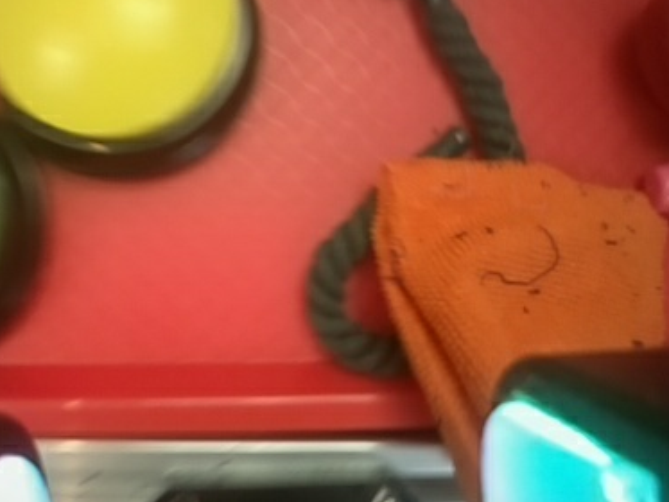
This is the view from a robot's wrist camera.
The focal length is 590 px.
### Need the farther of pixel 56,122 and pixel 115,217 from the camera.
pixel 115,217

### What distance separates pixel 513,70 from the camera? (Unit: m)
~0.205 meters

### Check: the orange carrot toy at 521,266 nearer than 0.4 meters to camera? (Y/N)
Y

